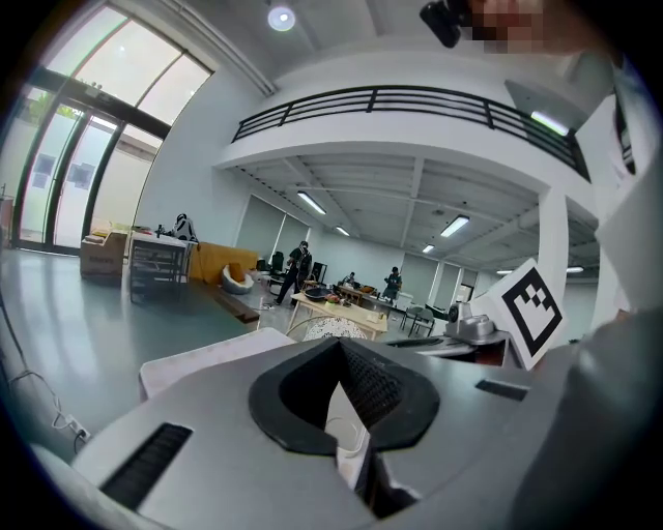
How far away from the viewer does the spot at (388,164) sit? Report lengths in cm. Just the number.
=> 179.3
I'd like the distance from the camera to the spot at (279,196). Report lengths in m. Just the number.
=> 4.333
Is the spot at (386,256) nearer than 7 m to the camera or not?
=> yes
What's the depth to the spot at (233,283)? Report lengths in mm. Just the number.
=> 3028
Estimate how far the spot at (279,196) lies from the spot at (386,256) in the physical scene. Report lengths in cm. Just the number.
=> 392.6
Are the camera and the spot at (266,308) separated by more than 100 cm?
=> yes
